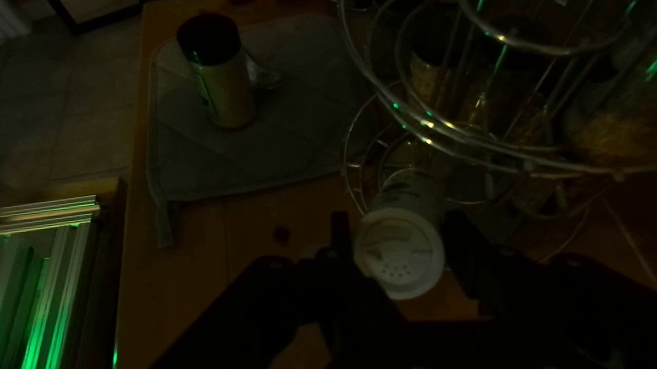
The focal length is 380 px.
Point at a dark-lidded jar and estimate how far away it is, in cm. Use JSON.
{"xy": [218, 72], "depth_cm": 28.3}
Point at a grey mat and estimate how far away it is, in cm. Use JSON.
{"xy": [287, 132], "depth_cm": 33.9}
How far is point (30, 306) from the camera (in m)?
0.383
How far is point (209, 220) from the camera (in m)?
0.304
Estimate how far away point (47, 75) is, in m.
1.594
